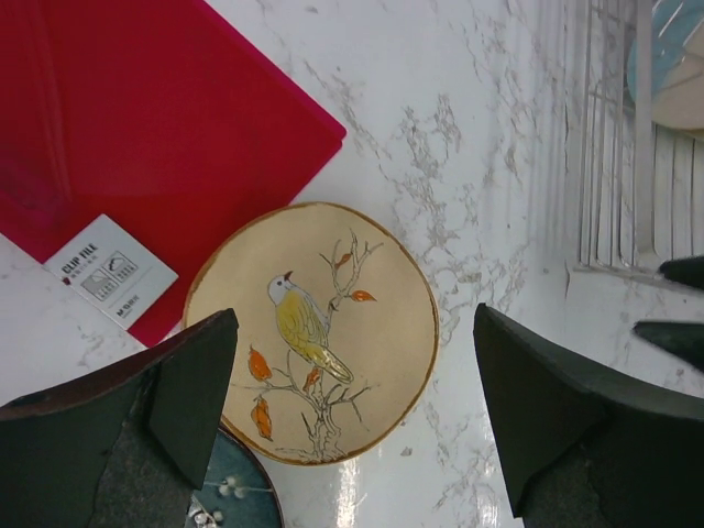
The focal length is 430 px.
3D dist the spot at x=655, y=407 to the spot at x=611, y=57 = 23.1 inches
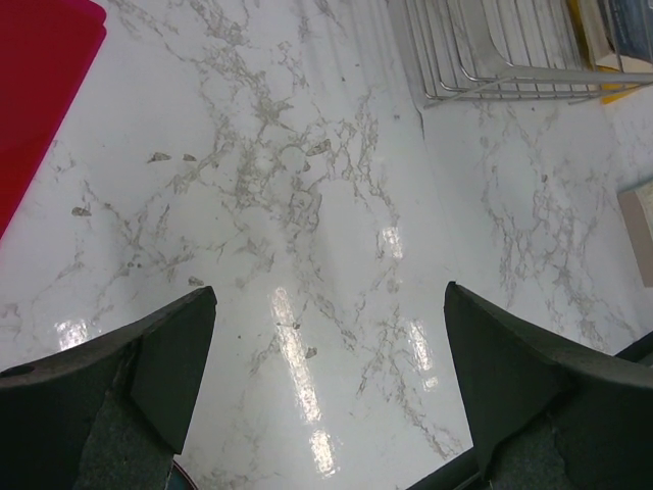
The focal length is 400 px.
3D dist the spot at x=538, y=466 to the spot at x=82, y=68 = 12.8 inches
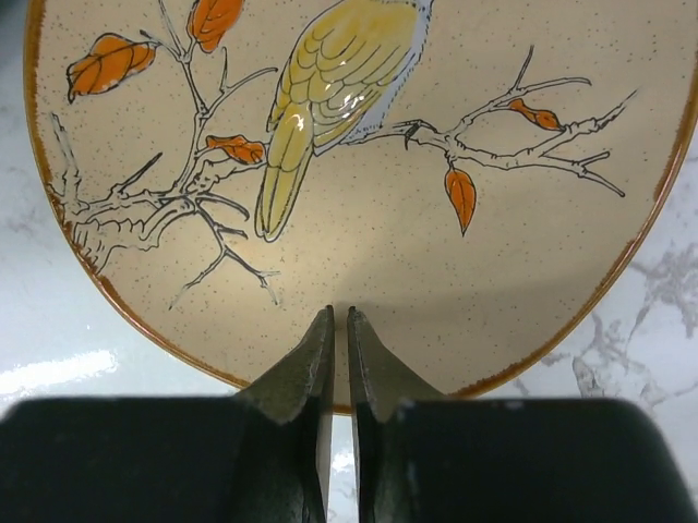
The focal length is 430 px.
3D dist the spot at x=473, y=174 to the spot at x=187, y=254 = 4.1 inches
